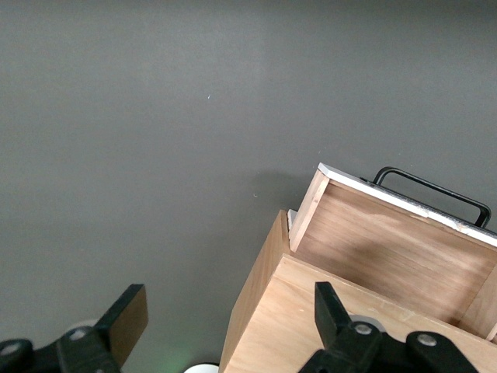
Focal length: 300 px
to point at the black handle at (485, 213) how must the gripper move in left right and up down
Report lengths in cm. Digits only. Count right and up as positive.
(33.6, 0.8)
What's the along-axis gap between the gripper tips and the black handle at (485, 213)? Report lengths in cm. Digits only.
25.3
